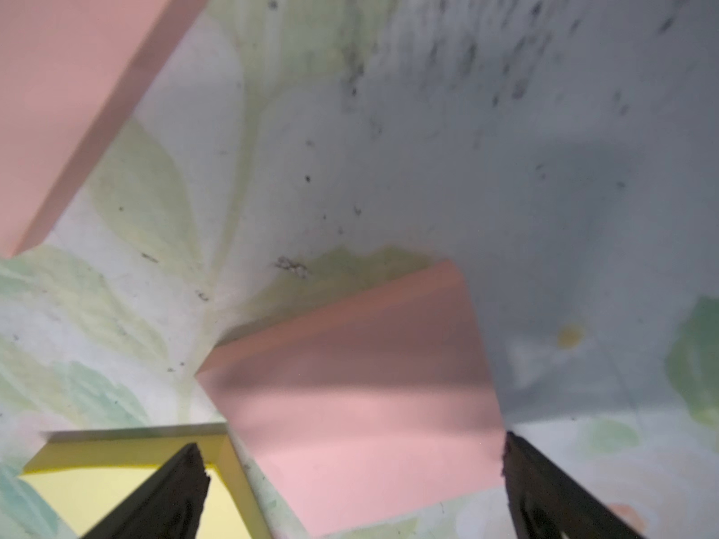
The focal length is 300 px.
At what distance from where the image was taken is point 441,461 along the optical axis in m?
0.10

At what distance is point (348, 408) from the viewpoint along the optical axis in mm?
88

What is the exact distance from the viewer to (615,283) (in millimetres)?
84

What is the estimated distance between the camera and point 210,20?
62mm

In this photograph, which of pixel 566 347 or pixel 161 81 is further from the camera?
pixel 566 347

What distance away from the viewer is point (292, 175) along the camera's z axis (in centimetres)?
7.3

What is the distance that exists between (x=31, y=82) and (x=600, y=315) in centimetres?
14.5

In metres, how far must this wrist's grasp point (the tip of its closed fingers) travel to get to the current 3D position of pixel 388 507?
0.03

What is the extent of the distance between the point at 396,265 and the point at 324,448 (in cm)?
5.9

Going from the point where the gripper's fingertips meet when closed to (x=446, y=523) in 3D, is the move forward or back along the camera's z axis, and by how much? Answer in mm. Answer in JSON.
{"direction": "forward", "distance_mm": 36}

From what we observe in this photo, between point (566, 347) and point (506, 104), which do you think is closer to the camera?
point (506, 104)

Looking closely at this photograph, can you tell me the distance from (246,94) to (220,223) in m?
0.03

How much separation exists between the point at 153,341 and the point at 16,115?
0.201 feet

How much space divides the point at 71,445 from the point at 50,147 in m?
0.11

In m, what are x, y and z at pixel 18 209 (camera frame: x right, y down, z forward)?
(-0.080, -0.013, 0.068)

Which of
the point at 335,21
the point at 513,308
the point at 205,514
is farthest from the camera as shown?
the point at 205,514

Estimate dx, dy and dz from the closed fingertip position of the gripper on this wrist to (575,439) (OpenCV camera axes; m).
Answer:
(0.074, 0.001, 0.014)

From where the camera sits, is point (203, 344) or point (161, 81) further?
point (203, 344)

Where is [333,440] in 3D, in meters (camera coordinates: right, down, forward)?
(-0.008, 0.050, 0.093)

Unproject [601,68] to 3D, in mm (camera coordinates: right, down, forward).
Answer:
(49, -38, 65)

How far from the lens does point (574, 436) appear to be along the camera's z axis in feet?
0.35

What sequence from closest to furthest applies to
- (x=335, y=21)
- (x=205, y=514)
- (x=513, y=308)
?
(x=335, y=21) < (x=513, y=308) < (x=205, y=514)

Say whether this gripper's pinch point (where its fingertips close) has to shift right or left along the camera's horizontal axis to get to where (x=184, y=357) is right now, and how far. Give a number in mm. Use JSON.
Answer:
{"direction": "left", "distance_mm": 58}

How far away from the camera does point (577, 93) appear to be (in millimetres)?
67

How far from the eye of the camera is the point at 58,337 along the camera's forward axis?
0.09m

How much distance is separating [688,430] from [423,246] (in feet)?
0.36

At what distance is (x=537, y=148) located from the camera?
71 millimetres
